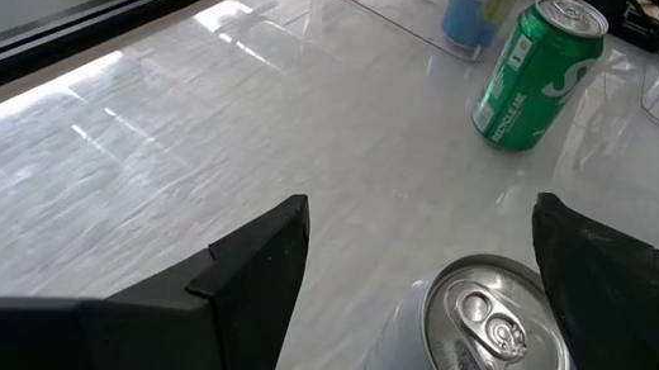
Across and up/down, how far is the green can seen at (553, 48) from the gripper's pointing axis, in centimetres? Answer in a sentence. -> In gripper coordinates, pointing the fingers straight at the green can seen at (553, 48) calls for a shift of 10.5 cm right and 2.2 cm up.
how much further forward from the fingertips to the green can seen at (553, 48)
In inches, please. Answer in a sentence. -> In the pointing direction, the distance still to close between the jaws and the green can seen at (553, 48) is 7.6 in.
